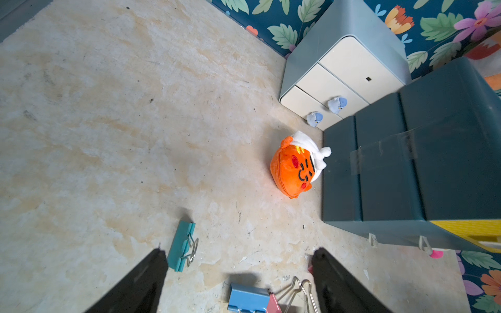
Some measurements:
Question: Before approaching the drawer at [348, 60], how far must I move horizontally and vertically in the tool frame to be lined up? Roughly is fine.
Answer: Right: 7 inches and up: 4 inches

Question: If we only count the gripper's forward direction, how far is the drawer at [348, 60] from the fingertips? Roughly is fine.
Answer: Roughly 10 inches

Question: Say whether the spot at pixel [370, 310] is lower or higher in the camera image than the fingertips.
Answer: Lower

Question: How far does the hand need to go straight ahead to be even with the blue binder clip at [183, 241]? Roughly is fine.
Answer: Roughly 3 inches

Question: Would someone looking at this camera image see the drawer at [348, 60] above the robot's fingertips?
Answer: Yes

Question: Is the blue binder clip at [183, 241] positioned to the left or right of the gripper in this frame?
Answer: Left

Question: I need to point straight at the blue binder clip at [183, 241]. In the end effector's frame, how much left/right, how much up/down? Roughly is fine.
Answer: Left: 3 inches and down: 4 inches

